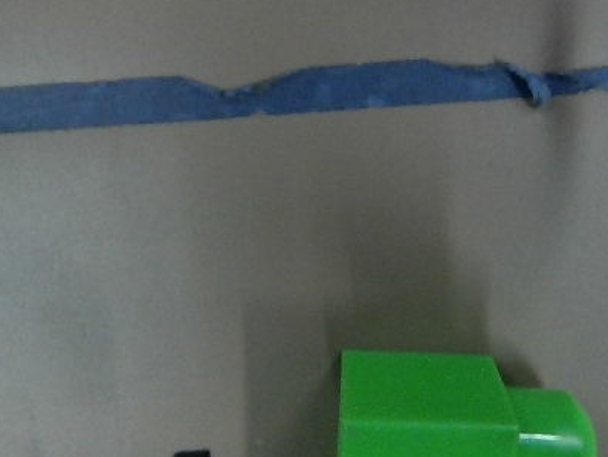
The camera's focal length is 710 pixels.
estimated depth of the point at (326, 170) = 6in.
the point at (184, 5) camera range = 6in.
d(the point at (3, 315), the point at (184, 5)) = 3in.
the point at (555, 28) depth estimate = 6in.
